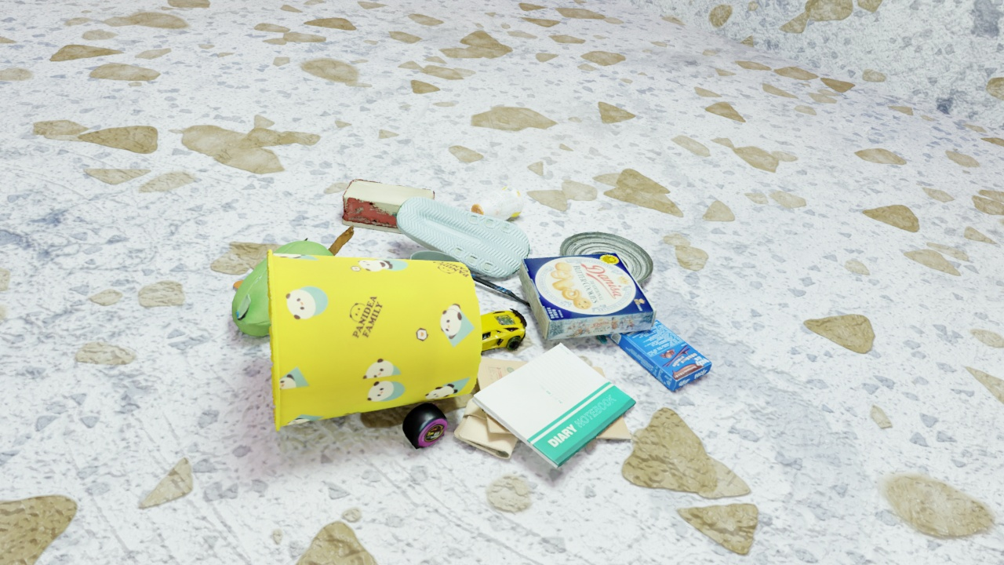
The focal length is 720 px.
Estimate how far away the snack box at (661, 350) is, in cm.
115.7
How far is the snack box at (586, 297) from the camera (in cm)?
120.2
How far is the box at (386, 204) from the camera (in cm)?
137.3
